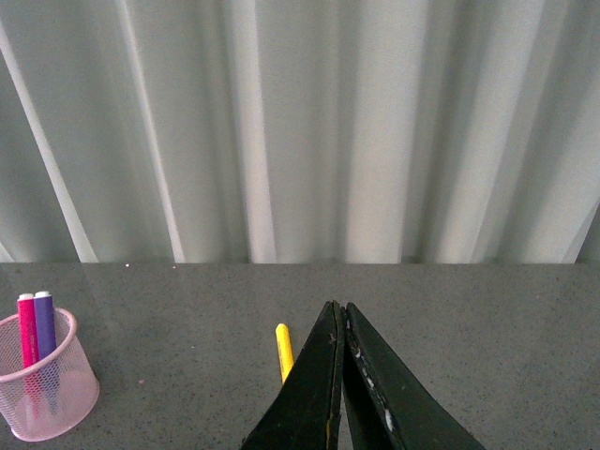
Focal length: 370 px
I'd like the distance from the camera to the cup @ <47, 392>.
13.3 in
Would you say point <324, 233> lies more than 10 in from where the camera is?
yes
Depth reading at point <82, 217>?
22.8 in
